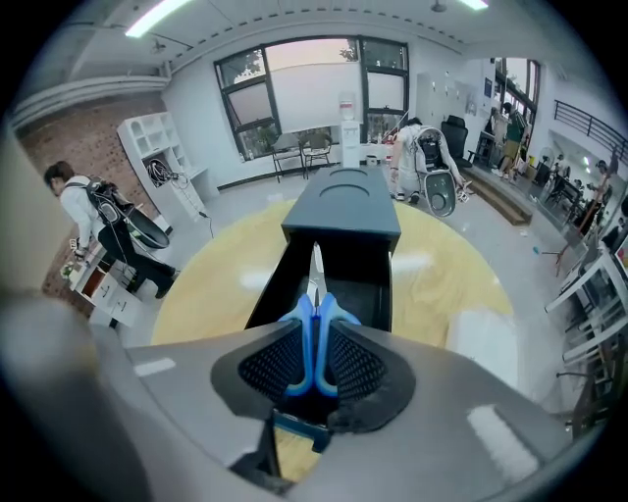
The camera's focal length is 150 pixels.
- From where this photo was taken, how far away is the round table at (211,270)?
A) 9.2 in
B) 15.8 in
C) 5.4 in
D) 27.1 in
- A
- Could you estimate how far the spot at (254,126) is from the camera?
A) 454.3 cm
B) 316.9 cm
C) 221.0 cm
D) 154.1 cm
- C
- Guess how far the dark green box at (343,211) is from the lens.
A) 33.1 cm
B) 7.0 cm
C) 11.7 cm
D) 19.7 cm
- D
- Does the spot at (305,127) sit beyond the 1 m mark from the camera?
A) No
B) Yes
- B
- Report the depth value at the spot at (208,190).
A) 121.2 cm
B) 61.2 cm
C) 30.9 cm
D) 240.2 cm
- D
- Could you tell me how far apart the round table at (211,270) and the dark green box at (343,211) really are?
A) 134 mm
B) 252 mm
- B
